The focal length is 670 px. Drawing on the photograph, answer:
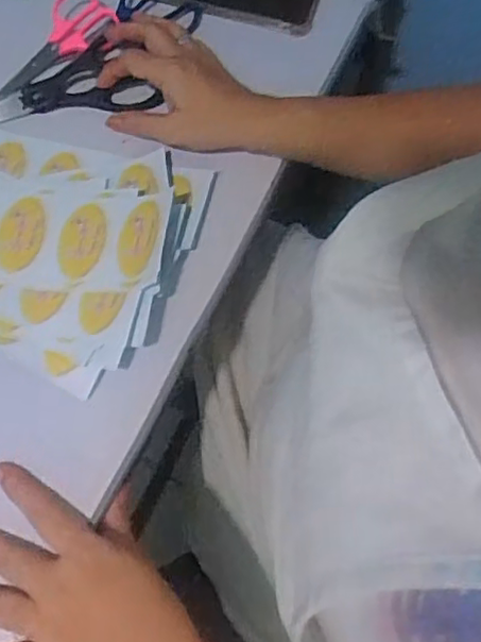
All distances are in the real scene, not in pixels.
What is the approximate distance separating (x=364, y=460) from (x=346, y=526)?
2.8 centimetres

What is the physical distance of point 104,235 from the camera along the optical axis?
50.4cm

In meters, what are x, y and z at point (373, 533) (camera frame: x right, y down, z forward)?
(0.052, 0.082, 0.298)

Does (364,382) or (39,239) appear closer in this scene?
(364,382)

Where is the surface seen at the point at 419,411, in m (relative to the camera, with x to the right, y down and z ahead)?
(0.071, 0.034, 0.290)

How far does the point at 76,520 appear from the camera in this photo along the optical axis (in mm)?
447

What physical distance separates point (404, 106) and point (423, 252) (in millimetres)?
213

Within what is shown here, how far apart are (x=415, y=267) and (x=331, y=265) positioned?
0.038 metres

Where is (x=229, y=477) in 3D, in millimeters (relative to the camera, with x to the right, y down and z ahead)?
(-12, 136, 640)

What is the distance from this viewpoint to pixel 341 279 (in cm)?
32.7

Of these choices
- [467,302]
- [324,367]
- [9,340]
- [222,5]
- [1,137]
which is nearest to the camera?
[467,302]

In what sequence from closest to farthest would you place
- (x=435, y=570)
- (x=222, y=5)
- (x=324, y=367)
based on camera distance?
(x=435, y=570) < (x=324, y=367) < (x=222, y=5)

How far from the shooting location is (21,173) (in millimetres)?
534

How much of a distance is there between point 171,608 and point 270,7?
0.504 meters

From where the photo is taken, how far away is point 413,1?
672mm

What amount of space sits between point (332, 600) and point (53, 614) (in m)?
0.191

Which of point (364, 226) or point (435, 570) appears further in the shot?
point (364, 226)

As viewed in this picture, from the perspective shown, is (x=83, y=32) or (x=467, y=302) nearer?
(x=467, y=302)

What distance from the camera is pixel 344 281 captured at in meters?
0.327

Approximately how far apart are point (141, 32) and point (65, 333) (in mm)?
255

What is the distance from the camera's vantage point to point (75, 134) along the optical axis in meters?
0.546

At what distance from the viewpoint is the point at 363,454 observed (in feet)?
1.033

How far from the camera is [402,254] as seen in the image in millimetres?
329
